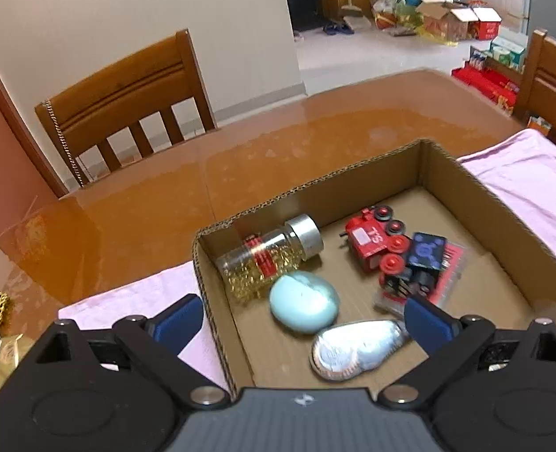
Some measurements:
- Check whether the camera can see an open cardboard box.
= yes
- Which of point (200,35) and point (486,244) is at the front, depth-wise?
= point (486,244)
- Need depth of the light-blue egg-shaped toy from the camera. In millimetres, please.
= 255
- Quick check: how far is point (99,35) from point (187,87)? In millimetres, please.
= 1286
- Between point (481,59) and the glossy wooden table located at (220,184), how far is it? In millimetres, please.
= 1691
